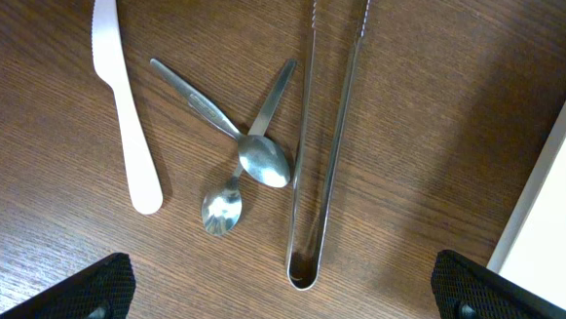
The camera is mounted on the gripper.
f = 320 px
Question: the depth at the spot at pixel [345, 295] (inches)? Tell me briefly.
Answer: The spot at pixel [345, 295] sits 9.1 inches from the camera.

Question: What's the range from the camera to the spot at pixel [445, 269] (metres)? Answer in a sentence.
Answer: Seen from the camera, the spot at pixel [445, 269] lies at a depth of 0.089 metres.

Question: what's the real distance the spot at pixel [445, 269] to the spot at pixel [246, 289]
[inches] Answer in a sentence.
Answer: As the crow flies, the spot at pixel [445, 269] to the spot at pixel [246, 289] is 6.7 inches.

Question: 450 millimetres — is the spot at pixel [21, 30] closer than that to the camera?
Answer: yes

